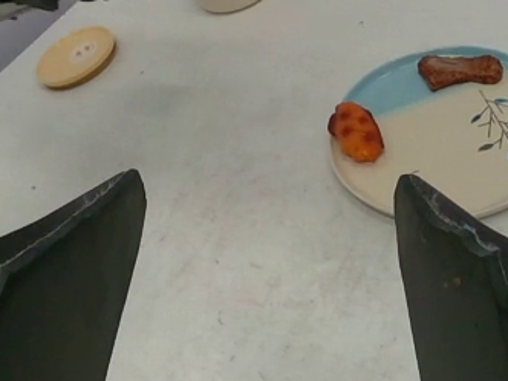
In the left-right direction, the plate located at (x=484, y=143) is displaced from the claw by 167 millimeters to the right.
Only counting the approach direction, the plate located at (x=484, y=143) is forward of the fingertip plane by 227 millimeters.
